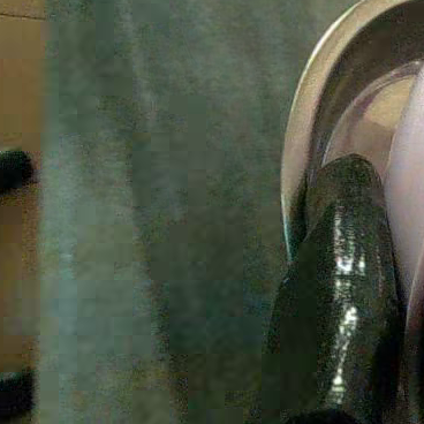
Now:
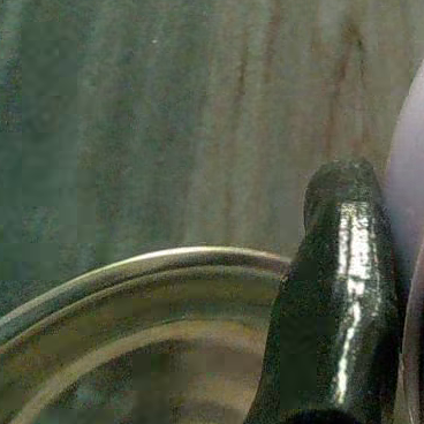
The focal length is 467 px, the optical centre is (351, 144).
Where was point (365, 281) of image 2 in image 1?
moved
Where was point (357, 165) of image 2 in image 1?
on the gripper
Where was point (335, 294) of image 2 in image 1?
on the gripper
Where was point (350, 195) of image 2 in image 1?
on the gripper
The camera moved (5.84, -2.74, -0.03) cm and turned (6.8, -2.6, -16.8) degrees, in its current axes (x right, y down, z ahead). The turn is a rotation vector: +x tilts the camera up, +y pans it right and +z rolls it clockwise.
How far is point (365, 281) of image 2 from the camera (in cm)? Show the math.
Match in image 1: it moved, so can't triangulate
Depth by eye ≈ 6.0 cm
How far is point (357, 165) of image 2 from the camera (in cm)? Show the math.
Match in image 1: it moves with the camera, so can't triangulate
Depth by eye ≈ 8.6 cm
